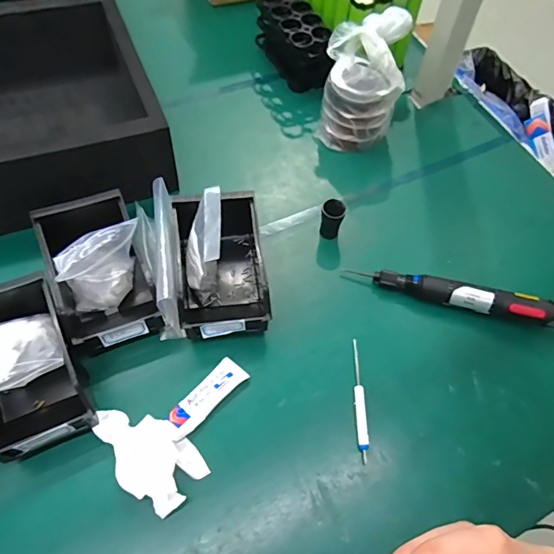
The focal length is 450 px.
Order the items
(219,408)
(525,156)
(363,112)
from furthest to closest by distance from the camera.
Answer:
(525,156) > (363,112) > (219,408)

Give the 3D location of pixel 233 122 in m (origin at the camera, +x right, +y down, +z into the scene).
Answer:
(-0.073, -0.260, 0.803)

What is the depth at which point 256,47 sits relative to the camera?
2.833ft

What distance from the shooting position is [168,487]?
1.459 ft

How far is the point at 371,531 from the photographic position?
448 mm

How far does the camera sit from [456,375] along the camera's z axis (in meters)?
0.550

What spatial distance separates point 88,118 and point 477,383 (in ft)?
2.260

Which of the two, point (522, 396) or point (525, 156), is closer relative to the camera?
point (522, 396)

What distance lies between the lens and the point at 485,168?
0.737 m

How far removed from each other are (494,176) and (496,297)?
0.248 meters

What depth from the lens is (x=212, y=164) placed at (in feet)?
2.493

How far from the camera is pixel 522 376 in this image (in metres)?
0.557

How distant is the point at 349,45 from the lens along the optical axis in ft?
2.265

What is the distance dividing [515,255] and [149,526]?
0.602 meters

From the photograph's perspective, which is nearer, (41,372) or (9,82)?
(41,372)

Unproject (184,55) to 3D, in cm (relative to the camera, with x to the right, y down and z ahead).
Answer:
(-16.7, -40.0, 87.5)

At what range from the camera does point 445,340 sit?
0.569m

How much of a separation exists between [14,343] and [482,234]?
624 millimetres

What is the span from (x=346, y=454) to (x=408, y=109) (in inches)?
24.08

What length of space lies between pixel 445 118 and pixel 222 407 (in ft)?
2.106

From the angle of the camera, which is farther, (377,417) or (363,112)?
(363,112)

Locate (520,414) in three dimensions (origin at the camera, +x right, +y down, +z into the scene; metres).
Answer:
(0.298, 0.169, 0.527)

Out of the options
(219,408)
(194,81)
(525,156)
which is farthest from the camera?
(194,81)
